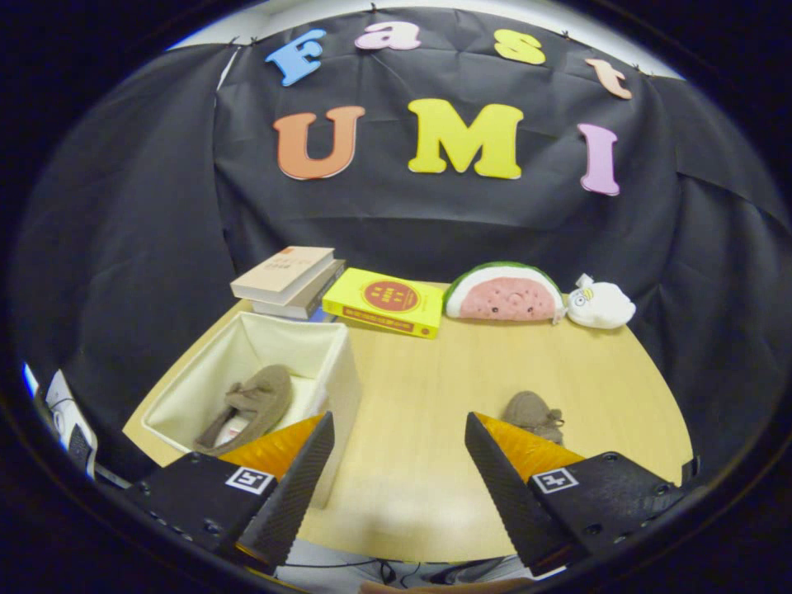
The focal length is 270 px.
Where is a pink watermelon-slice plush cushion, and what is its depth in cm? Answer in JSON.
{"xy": [502, 291], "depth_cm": 57.8}
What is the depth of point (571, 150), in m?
0.603
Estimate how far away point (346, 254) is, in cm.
92.5
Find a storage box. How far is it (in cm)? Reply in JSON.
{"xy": [260, 341], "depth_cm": 39.1}
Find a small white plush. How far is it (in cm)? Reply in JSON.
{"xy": [601, 308], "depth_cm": 53.0}
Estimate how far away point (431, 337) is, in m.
0.565
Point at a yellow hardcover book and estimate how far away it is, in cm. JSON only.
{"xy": [396, 304], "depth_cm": 59.6}
